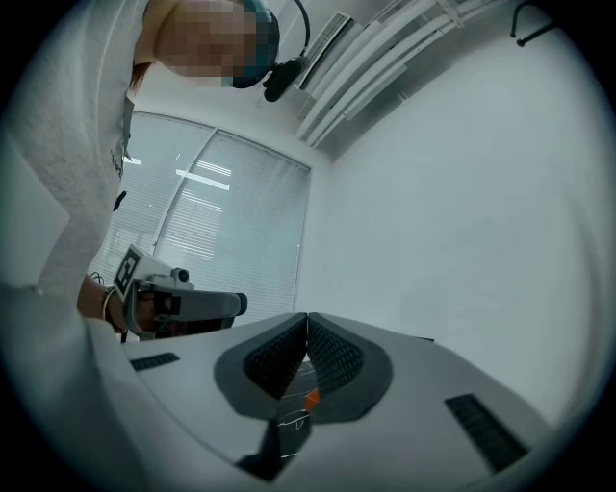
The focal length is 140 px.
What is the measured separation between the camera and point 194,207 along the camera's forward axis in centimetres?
91.5

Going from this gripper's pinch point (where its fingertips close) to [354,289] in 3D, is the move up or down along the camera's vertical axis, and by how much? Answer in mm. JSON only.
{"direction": "down", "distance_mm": 283}

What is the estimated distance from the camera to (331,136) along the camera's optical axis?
6.298ft

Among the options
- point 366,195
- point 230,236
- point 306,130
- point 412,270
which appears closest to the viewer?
point 412,270

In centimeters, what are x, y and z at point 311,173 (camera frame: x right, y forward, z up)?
(3.2, 154.7, 81.5)

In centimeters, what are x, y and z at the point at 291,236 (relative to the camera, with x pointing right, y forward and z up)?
(-15.4, 127.9, 7.5)

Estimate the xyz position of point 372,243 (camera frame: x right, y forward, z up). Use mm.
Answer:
(459, 1002, 12)

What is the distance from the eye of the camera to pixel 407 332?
24.64 inches

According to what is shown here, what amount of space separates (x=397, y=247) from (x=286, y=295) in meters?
0.90

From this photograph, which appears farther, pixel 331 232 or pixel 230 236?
pixel 331 232

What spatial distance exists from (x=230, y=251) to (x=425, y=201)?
1.33m

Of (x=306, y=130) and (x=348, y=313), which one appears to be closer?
(x=348, y=313)

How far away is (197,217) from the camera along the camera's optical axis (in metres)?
0.92

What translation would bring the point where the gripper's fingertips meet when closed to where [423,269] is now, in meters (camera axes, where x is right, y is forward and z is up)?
(0.618, 0.541, -0.076)

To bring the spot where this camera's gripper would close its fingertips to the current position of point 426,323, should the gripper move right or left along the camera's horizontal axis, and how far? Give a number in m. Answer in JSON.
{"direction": "right", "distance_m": 0.598}

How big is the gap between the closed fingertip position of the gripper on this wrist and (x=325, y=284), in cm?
130.8

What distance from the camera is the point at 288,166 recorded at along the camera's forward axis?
1414 mm

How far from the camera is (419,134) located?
0.74 m

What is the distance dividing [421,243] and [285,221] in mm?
1038

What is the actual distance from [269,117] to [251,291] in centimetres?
197.5

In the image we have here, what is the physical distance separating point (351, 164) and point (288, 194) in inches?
29.76

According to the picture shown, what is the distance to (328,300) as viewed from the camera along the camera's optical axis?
1275mm

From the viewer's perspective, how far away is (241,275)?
101.0cm

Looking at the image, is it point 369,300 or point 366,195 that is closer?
point 369,300

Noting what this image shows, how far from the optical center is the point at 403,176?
0.85 m

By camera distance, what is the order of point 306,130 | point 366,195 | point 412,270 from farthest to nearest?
point 306,130 → point 366,195 → point 412,270

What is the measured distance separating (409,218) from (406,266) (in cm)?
29.4
